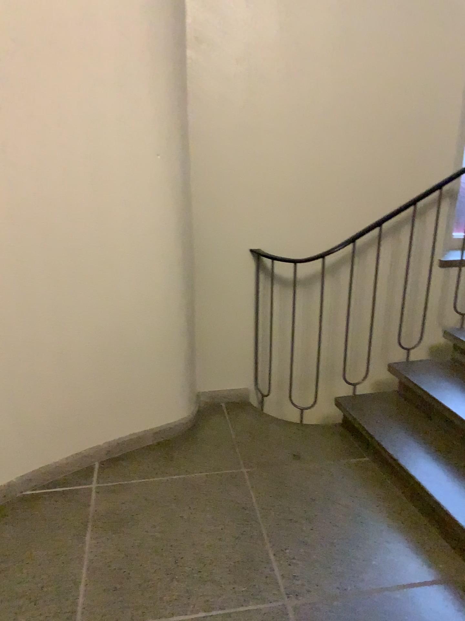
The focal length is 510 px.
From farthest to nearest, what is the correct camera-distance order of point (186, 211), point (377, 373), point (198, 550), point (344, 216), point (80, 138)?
point (377, 373) → point (344, 216) → point (186, 211) → point (80, 138) → point (198, 550)

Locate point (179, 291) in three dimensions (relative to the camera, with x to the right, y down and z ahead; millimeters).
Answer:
(-256, -61, 2504)

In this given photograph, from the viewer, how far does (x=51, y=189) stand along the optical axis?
2.03 meters

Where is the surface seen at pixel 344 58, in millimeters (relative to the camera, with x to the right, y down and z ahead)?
(563, -1228, 2568)

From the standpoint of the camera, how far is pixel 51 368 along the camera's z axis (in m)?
2.21

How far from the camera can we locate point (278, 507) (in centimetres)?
214

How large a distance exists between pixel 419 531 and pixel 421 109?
6.79 feet

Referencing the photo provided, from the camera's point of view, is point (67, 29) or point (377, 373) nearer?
point (67, 29)

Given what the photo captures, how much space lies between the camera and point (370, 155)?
2748 mm

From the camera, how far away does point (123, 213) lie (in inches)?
87.9

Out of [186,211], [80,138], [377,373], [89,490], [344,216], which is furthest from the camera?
[377,373]

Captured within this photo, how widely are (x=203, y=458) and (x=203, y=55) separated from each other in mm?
1924

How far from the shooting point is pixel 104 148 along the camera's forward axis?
2.11 m

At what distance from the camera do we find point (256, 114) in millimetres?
2574

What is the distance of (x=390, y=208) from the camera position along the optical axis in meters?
2.87

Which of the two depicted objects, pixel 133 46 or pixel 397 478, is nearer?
pixel 133 46

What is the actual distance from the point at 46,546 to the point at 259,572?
80 cm

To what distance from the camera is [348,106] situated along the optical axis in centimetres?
264

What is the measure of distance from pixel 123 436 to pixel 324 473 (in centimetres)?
98

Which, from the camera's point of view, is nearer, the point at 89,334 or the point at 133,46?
the point at 133,46

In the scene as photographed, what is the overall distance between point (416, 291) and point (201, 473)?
65.1 inches

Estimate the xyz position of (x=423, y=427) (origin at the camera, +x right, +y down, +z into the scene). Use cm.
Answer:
(92, 59, 245)

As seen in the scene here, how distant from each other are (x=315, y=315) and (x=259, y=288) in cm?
38
